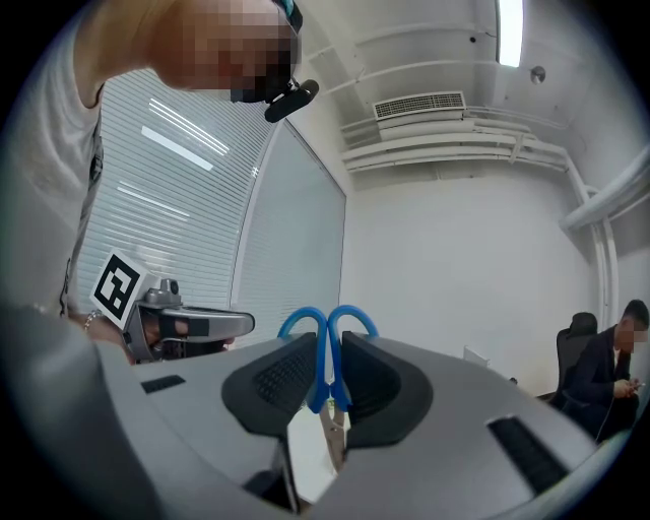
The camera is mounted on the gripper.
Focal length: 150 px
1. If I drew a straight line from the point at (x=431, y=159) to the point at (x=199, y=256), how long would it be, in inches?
Straight line: 81in.
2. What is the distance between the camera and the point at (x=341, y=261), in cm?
About 156cm from the camera.
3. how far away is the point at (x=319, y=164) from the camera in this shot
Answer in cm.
That's 118cm.
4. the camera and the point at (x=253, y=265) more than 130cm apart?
No
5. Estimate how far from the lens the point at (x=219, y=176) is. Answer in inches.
About 21in from the camera.
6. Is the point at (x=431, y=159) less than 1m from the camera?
No
